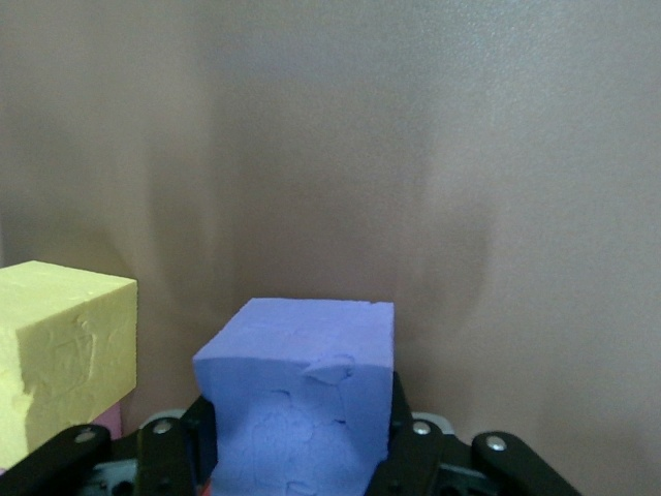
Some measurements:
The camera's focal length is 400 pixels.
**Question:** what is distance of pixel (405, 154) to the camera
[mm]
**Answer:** about 159 mm

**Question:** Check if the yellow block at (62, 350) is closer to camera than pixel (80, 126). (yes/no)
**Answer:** yes

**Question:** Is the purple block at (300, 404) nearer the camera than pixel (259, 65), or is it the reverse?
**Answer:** the purple block at (300, 404)

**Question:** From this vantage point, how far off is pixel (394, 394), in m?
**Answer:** about 0.137 m

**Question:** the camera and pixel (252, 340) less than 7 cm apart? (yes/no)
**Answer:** no

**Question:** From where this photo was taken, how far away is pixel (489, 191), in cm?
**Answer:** about 15.7 cm

